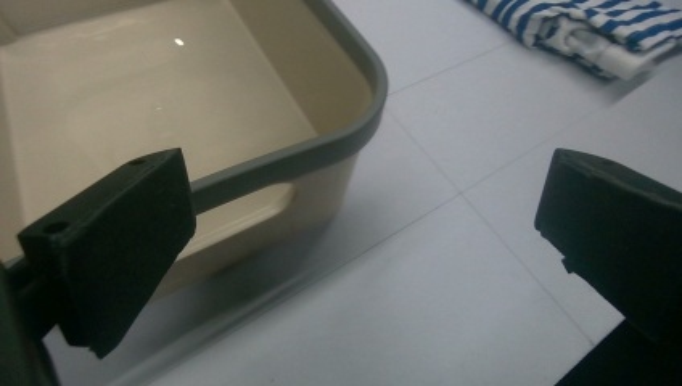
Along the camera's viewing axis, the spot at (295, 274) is 7.5 inches out.
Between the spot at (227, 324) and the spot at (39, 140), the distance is 6.8 inches.
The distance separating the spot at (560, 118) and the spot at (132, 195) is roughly 11.5 inches.
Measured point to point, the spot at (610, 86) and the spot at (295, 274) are 11.7 inches apart.
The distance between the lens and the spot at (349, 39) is 6.2 inches.
